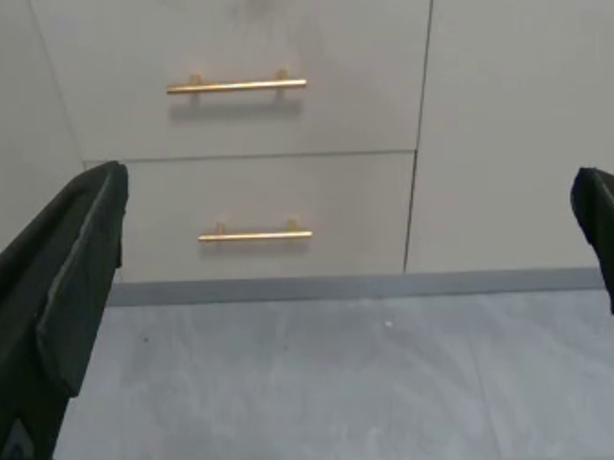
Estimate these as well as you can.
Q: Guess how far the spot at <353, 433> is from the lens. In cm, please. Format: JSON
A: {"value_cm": 81.8}
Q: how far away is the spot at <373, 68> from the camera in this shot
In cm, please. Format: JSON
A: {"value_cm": 66.2}
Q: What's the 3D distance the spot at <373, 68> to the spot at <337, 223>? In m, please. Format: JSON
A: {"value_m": 0.248}
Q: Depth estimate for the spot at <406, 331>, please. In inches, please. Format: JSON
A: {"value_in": 35.0}
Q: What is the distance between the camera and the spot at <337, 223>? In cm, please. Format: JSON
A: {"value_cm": 83.7}
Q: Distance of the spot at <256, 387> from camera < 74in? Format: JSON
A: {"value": true}
